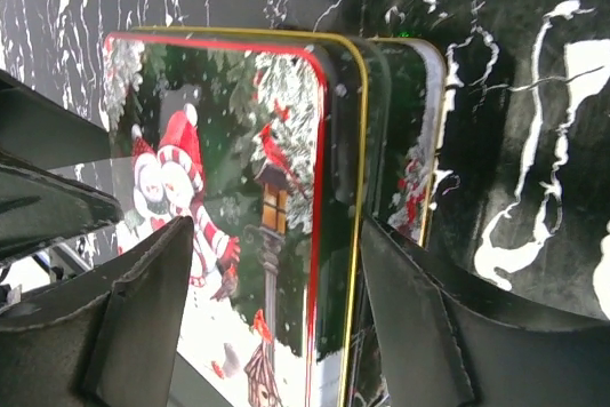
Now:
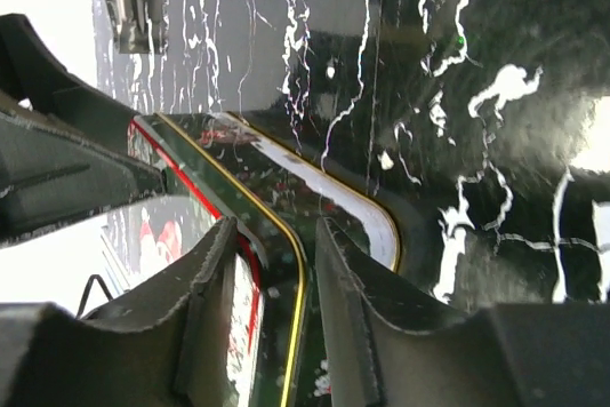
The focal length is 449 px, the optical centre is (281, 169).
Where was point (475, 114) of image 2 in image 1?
out of view
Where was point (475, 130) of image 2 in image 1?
[465, 1]
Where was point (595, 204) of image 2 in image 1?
[567, 43]
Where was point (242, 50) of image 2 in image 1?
out of view
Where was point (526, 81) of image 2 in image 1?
out of view
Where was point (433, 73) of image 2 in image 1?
out of view
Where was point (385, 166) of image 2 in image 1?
hidden
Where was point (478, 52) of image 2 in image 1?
out of view
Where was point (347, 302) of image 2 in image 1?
on the gripper
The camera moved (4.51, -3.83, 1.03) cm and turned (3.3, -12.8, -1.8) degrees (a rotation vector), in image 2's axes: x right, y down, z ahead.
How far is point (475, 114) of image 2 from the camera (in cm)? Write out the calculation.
In image 1: out of view, so can't triangulate
Estimated depth: about 13.7 cm
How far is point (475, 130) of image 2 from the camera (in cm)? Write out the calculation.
In image 1: (465, 1)
Lens distortion: small
Without the rotation = (465, 1) rotated by (-3.3, 12.8, 1.8) degrees = (596, 18)
Disparity in x = 596 - 475 = 121 px
Pixels from centre = 596 - 281 = 315 px
Depth = (focal length * move right - pixels from centre * move ahead) / disparity = (449 * 4.51 - 315 * 1.03) / 121 = (2024.99 - 324.45) / 121 = 1700.54 / 121 = 14.1 cm
